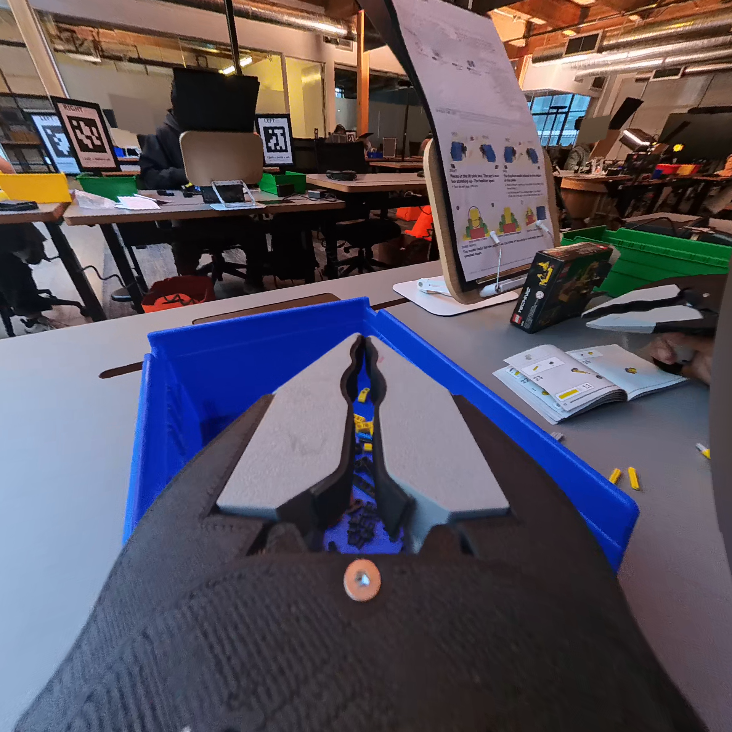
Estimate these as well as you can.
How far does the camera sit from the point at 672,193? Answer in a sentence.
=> The depth of the point at 672,193 is 4.74 m.
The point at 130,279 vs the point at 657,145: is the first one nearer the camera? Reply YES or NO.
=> YES
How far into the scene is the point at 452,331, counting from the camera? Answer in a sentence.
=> The point at 452,331 has a depth from the camera of 0.50 m.
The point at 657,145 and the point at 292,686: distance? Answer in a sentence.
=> Taking depth into account, the point at 657,145 and the point at 292,686 are 5.25 m apart.
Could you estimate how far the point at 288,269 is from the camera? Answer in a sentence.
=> The depth of the point at 288,269 is 2.33 m.
